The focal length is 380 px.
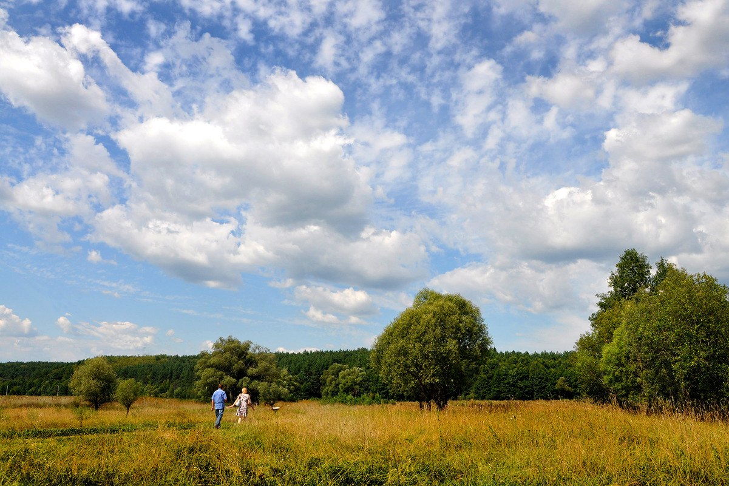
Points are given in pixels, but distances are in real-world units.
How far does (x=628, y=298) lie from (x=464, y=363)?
2531 centimetres

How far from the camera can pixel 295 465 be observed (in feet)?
24.8

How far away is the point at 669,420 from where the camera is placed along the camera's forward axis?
11.1 metres

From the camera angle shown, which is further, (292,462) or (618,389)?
(618,389)

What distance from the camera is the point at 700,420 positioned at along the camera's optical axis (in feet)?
49.2

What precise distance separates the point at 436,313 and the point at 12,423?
2729 cm

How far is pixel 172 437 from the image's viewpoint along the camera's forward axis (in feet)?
29.3

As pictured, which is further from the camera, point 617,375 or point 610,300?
point 610,300

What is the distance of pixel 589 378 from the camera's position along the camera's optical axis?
129 ft

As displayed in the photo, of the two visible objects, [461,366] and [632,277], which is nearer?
[461,366]

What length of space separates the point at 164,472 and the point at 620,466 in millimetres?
8872

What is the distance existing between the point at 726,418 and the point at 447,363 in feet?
56.4

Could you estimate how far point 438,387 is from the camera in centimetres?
3033

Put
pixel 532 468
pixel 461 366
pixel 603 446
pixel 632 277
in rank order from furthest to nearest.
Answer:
pixel 632 277 > pixel 461 366 > pixel 603 446 > pixel 532 468

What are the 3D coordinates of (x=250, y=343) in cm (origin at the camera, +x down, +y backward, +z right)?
(1273, -4781, -1451)

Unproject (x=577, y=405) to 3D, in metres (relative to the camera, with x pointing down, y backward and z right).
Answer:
(7.94, -18.44, 10.44)

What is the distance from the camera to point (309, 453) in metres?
8.48

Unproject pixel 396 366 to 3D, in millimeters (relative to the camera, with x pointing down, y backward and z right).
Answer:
(9951, -30375, 2598)

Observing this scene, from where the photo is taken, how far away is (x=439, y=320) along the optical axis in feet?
102

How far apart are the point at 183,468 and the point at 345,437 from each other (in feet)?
14.0

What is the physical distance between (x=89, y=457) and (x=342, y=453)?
5.32 meters

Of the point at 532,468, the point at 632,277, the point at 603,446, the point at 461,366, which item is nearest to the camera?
the point at 532,468

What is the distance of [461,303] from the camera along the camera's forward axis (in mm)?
35844
